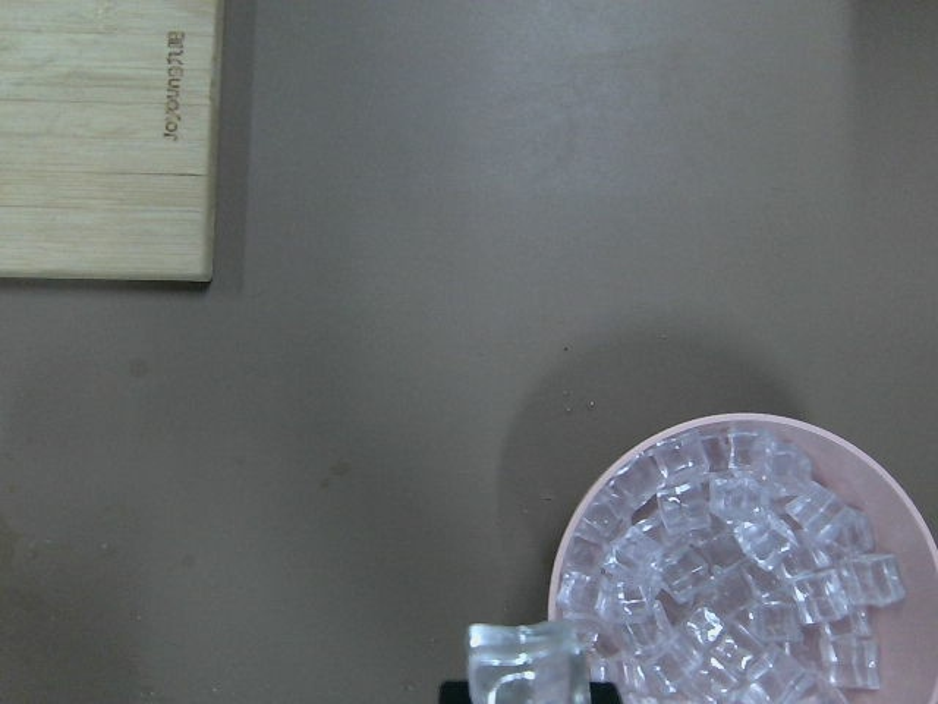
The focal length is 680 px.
the pink bowl distance to camera = 34.7 centimetres
the pink bowl located at <906, 627> ↔ the ice located at <871, 578> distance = 2.7 centimetres
the ice located at <871, 578> width, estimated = 2.7 centimetres
